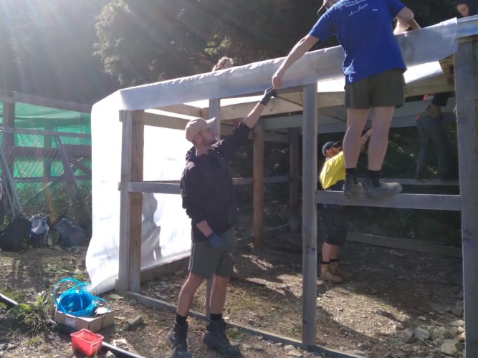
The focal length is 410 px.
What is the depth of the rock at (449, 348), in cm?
313.3
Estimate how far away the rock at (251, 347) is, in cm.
321.9
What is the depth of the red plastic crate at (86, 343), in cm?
318.0
